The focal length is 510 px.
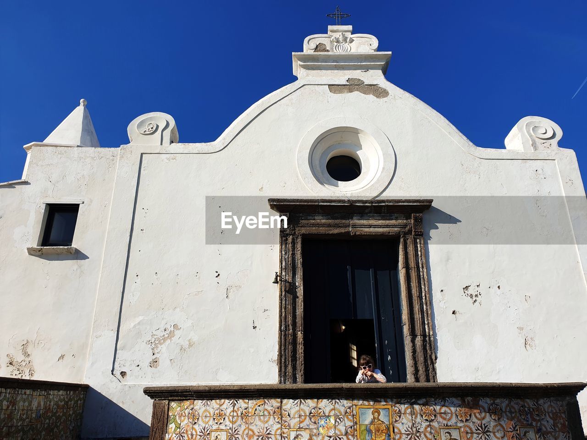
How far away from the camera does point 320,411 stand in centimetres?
511

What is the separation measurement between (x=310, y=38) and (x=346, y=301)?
17.1ft

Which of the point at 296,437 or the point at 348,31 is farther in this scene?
the point at 348,31

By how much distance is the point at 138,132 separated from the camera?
9.06 metres

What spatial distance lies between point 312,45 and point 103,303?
6040 mm

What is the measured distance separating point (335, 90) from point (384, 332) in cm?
443

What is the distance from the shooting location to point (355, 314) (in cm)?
802

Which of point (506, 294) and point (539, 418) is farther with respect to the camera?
point (506, 294)

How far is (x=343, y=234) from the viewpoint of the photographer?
8.23m

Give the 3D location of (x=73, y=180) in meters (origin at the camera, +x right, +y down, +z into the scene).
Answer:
(-3.75, -0.68, 8.77)

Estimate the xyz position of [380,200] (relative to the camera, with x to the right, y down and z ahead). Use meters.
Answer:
(1.40, -0.31, 8.30)

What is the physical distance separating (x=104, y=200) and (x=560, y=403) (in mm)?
7117

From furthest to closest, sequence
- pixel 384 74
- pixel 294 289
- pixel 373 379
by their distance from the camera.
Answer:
1. pixel 384 74
2. pixel 294 289
3. pixel 373 379

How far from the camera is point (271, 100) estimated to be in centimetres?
930

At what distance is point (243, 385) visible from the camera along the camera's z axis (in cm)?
520

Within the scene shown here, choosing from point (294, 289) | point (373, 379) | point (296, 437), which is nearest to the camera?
point (296, 437)

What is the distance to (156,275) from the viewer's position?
8016mm

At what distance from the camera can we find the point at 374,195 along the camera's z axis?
27.9 feet

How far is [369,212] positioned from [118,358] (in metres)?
4.43

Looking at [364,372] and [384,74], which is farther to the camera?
[384,74]

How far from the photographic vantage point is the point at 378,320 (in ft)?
26.1

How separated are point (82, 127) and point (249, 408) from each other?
26.2 feet

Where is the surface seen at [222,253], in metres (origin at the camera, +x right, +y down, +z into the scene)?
(-1.12, 0.53, 8.12)
